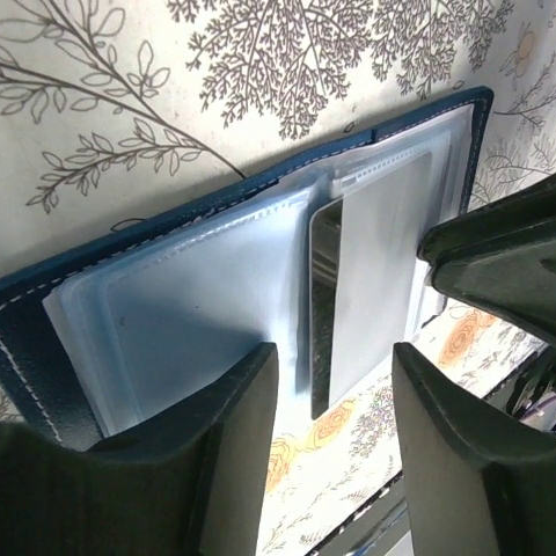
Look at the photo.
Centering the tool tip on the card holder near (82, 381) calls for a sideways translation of 5.3 cm left.
